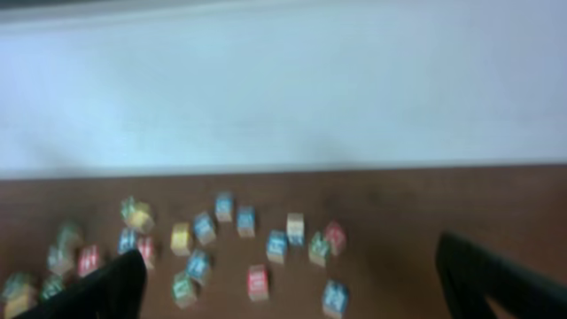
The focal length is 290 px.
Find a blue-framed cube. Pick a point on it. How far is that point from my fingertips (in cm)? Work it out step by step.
Where the fingertips would meet: pixel (279, 263), depth ≈ 9.5 cm
Blue-framed cube: pixel (335, 293), depth ≈ 43.3 cm
Ahead = object depth - fingertip depth = 43.3 - 9.5 = 33.8 cm
Right of the fingertips ≈ 8.3 cm
Down from the fingertips ≈ 17.0 cm
Total distance = √(ahead² + right² + down²) = √(33.8² + 8.3² + 17.0²) = 38.7 cm
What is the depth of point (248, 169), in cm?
68.0
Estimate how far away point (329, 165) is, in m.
0.66
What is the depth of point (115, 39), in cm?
48.2
